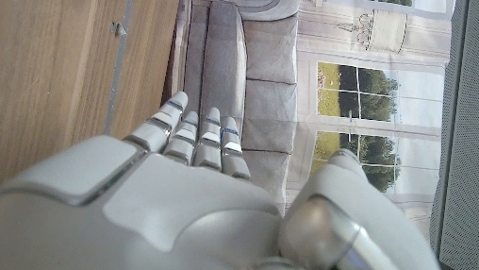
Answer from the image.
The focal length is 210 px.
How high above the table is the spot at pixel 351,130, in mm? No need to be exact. 535
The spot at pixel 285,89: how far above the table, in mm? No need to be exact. 331
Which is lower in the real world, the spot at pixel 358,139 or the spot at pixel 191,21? spot at pixel 191,21
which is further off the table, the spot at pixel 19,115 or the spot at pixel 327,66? spot at pixel 327,66
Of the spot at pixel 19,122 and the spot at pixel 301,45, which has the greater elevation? spot at pixel 301,45
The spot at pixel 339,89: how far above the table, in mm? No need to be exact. 490
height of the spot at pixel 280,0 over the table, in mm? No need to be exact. 279
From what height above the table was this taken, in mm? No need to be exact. 167
